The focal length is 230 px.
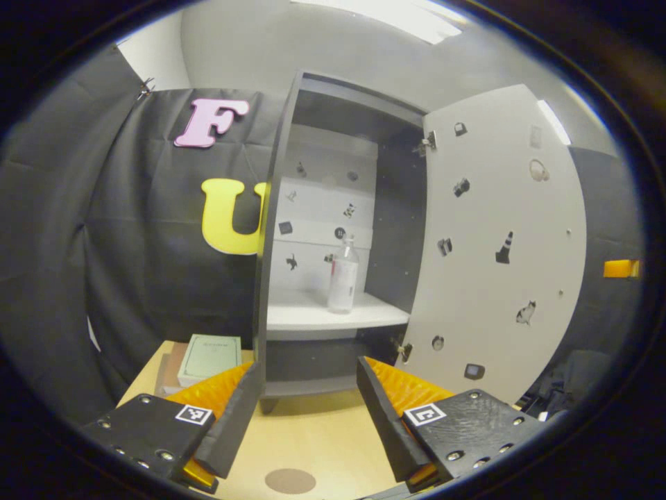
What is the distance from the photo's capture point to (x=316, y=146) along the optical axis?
0.689 metres

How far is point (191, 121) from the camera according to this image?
2.178ft

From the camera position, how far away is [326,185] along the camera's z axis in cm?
70.8

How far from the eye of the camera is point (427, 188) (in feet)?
1.670

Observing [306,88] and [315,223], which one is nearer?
[306,88]

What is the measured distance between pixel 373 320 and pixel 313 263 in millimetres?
307

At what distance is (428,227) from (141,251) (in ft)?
3.133

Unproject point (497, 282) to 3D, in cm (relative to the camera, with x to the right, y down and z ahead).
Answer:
(30.2, 6.4, 31.7)

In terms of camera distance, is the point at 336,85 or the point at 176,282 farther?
the point at 176,282

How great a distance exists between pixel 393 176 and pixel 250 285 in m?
0.674

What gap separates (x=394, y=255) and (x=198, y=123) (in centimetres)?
99.6

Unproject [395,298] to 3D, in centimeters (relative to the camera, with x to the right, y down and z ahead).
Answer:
(18.2, 15.7, 60.2)

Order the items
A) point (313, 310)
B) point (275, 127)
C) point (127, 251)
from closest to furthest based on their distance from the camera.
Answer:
point (313, 310) < point (127, 251) < point (275, 127)

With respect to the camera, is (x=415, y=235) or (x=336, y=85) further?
(x=415, y=235)

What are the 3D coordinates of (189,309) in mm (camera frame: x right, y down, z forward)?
(-545, 260, 689)

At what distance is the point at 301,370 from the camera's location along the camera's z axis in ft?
1.694

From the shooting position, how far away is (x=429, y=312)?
0.467m

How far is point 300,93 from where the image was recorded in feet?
1.332

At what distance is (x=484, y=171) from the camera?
344 mm

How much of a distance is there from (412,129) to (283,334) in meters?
0.841

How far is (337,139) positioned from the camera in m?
0.713

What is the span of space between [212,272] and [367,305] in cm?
56.5

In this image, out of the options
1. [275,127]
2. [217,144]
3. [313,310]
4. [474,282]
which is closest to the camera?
[474,282]
